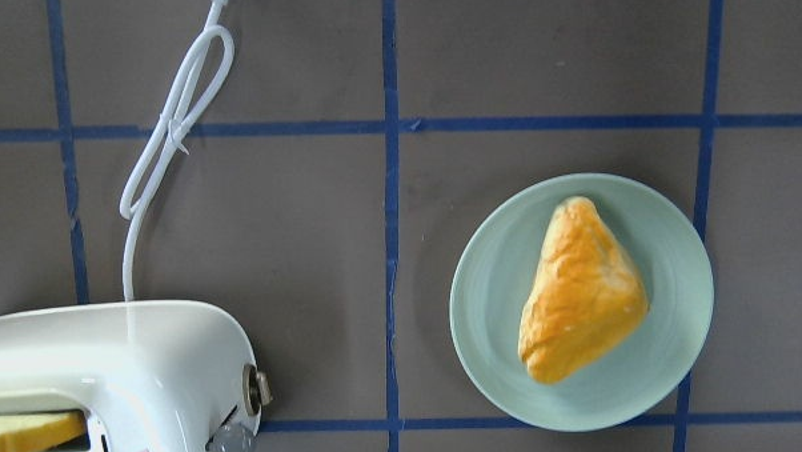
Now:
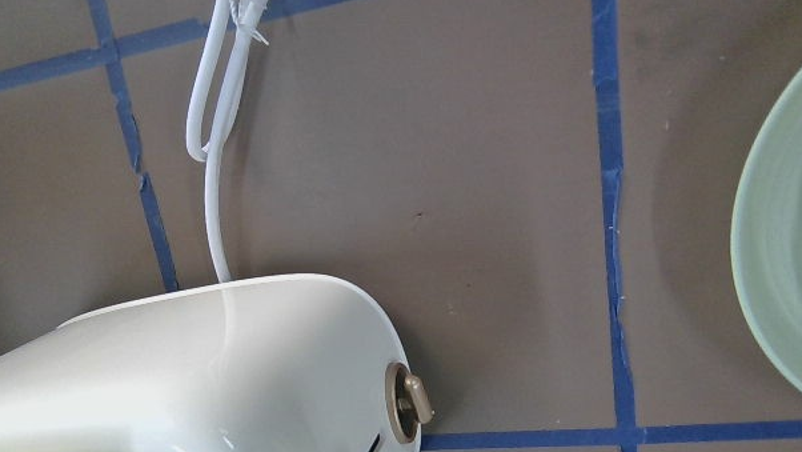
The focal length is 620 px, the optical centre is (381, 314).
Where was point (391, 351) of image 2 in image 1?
[247, 356]
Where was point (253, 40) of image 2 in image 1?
[178, 149]
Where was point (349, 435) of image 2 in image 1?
[221, 398]
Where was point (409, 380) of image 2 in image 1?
[258, 374]
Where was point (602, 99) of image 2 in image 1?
[388, 218]
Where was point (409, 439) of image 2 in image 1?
[254, 413]
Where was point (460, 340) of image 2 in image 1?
[292, 356]
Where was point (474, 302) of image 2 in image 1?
[304, 331]
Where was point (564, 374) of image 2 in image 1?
[356, 382]
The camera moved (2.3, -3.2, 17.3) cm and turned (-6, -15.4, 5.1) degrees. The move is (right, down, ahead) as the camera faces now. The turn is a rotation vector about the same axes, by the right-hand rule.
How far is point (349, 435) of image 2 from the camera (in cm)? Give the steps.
Same point in image 1: (221, 398)
Lens distortion: small
Corrected for the turn = (221, 398) rotated by (6, 15.4, -5.1) degrees = (397, 337)
Disparity in y = 337 - 435 = -98 px
Pixels from centre = 337 - 314 = 23 px
Depth = (focal length × move down - pixels from centre × move ahead) / disparity = (620 × (-3.2) - 23 × 17.3) / (-98) = (-1984 - 397.9) / (-98) = -2381.9 / (-98) = 24.3 cm
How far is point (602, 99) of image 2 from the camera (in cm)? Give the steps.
Same point in image 1: (388, 218)
Lens distortion: small
Corrected for the turn = (388, 218) rotated by (6, 15.4, -5.1) degrees = (549, 137)
Disparity in x = 549 - 602 = -53 px
Pixels from centre = 549 - 381 = 168 px
Depth = (focal length × move right - pixels from centre × move ahead) / disparity = (620 × 2.3 - 168 × 17.3) / (-53) = (1426 - 2906.4) / (-53) = -1480.4 / (-53) = 27.9 cm
